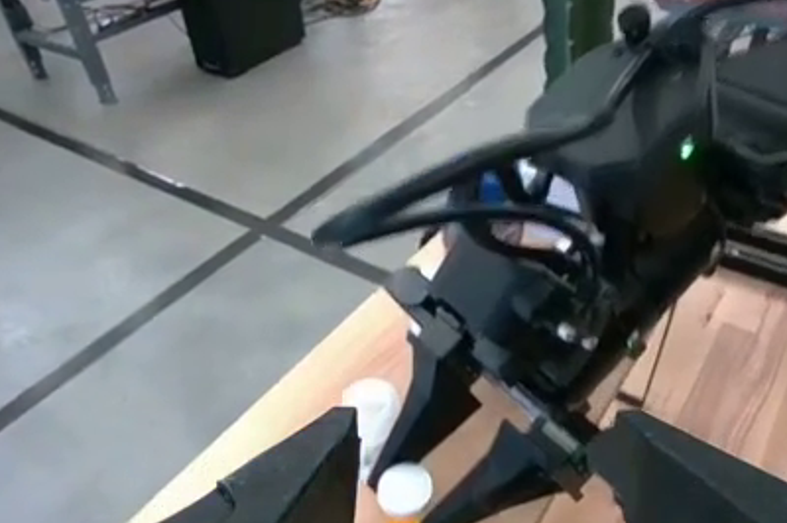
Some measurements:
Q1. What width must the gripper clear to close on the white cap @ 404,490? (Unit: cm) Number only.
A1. 2.6

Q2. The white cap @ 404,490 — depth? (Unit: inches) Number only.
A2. 12.0

